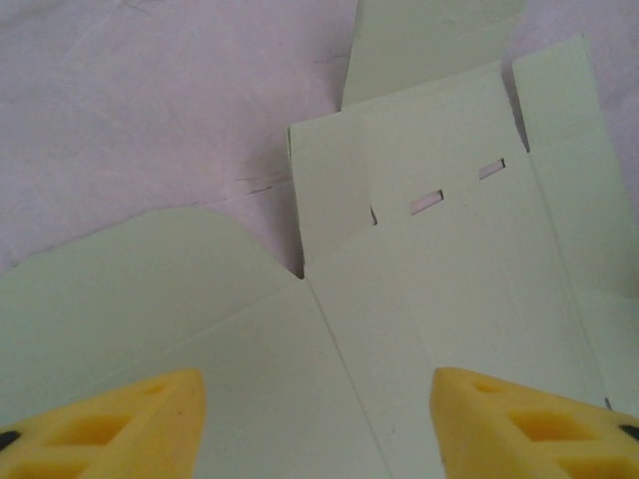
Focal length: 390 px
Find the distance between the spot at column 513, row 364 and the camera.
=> 18.4 cm
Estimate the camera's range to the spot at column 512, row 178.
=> 19.2 cm
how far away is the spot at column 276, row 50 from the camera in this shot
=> 13.8 cm
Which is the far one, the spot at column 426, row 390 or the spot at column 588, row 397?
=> the spot at column 588, row 397
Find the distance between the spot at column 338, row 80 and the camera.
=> 14.9 cm
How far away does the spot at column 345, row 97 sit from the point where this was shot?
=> 14.9 cm
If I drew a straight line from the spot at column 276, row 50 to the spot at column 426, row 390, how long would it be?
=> 14.3 cm
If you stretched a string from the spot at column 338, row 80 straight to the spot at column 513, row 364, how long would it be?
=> 15.1 cm
